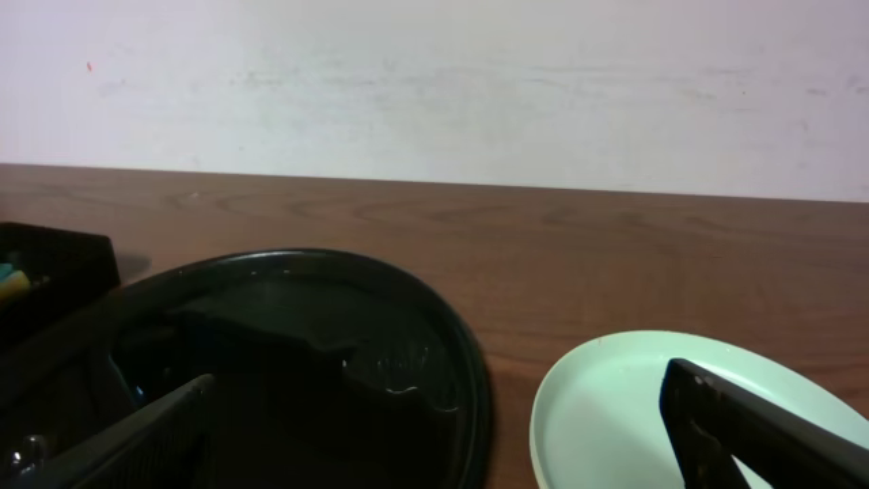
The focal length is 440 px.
**Question:** Work out how the tool tip must move in its own frame to touch the top pale blue-green plate seen at (638, 416). (in centimetres) Roughly is fine. Leave out the unit. Positive means right and up and forward.
**Answer:** (13, -15, 14)

